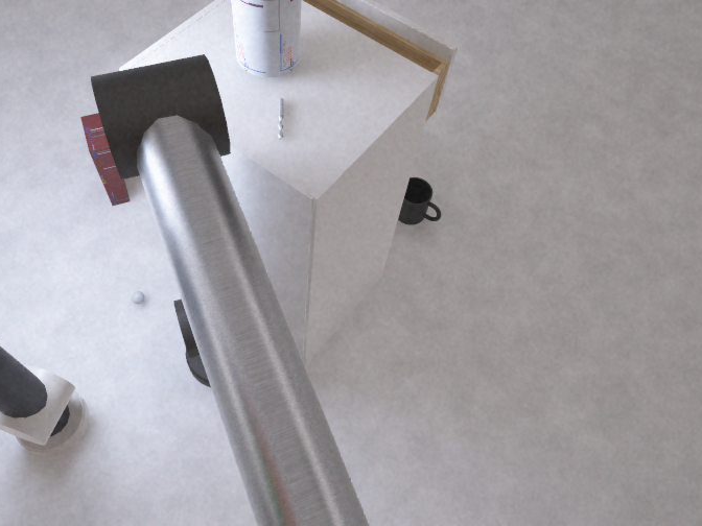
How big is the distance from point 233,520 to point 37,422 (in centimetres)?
37.1

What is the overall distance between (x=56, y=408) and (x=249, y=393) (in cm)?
69.1

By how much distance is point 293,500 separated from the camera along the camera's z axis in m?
0.442

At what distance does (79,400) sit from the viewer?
1.103m

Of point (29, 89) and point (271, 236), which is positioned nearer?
point (271, 236)

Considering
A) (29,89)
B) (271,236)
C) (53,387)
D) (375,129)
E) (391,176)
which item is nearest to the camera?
(375,129)

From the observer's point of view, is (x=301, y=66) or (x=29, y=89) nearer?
(x=301, y=66)

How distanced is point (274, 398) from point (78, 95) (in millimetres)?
1325

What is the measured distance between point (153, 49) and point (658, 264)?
1.174 meters

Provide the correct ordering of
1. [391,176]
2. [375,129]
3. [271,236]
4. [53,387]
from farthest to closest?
[53,387] > [391,176] > [271,236] > [375,129]

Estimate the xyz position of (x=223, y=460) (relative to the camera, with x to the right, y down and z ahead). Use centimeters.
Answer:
(-23.5, 36.3, 110.8)

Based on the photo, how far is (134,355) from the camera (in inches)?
46.89

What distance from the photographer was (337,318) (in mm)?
1203

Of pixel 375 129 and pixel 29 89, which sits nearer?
pixel 375 129

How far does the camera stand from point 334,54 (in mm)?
841

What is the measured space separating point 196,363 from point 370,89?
0.635 meters

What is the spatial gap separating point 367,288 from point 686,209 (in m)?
0.829

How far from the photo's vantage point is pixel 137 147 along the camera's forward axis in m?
0.578

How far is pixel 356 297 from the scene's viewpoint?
124.0 cm

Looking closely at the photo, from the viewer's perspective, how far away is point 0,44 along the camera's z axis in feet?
5.171

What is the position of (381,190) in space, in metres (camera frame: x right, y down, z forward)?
(0.046, -0.111, 0.930)

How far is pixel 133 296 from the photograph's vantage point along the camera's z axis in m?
1.227

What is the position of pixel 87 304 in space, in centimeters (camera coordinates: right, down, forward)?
(-54.4, 8.5, 123.5)
